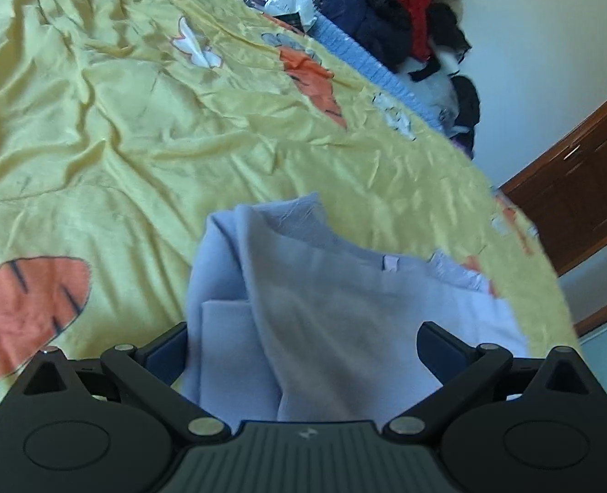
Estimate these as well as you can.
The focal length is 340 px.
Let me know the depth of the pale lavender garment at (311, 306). Approx. 179 millimeters
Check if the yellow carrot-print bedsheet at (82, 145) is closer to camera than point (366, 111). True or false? True
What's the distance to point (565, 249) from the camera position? Approx. 1945 millimeters
